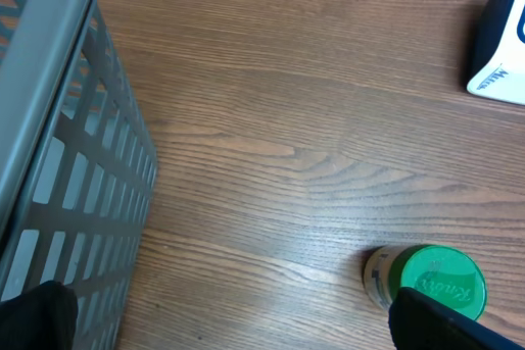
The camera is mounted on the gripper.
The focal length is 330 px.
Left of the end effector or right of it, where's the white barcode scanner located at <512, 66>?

Right

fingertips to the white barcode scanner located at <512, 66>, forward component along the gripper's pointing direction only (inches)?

10.6 inches

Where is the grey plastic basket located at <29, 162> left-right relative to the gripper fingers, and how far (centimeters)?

5.4 centimeters to the left

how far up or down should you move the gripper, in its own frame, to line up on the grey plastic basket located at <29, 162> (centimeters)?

3.8 centimeters up

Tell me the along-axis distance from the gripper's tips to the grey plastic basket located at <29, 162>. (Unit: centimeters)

1.3 centimeters

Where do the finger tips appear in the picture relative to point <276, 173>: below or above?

Below

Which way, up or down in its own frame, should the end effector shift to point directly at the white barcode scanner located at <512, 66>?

Up

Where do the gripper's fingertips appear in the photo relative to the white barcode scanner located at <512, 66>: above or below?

Below

